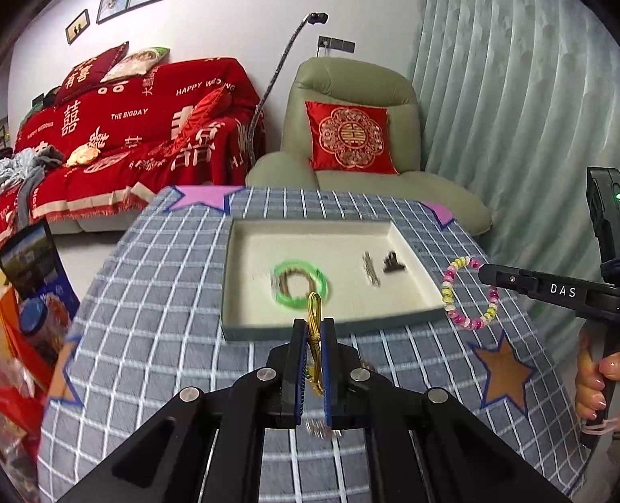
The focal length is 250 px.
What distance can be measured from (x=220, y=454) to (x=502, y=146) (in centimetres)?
121.9

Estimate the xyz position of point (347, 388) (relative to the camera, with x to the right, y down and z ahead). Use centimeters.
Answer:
(1.2, 4.4, 7.0)

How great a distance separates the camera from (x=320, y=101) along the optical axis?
1111mm

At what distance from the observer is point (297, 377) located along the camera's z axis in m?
0.073

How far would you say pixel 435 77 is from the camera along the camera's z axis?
1.112 m

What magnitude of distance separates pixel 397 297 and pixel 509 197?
85.1 cm

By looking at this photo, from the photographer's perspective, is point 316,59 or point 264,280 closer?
point 264,280

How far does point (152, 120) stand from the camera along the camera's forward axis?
1.168m

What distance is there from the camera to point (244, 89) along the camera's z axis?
1.282 meters

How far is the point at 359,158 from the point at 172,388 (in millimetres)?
1081

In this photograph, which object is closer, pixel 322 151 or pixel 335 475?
pixel 335 475

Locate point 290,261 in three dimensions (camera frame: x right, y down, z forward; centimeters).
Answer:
(-2.8, 1.4, 34.9)

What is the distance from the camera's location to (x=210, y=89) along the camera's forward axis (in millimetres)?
1177

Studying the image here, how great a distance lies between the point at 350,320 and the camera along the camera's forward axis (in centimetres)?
26.0

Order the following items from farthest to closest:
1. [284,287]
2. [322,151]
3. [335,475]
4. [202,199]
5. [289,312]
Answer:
[322,151]
[202,199]
[284,287]
[289,312]
[335,475]

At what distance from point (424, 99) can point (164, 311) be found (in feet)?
5.603

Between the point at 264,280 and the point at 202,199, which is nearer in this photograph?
the point at 264,280

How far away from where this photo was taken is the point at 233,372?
22.8 centimetres

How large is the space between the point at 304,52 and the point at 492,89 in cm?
118.8

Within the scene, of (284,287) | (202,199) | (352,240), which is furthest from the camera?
(202,199)

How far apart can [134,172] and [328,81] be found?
3.471 ft

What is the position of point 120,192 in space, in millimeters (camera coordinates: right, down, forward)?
(-838, -271, 845)

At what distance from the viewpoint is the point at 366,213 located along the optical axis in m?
0.533
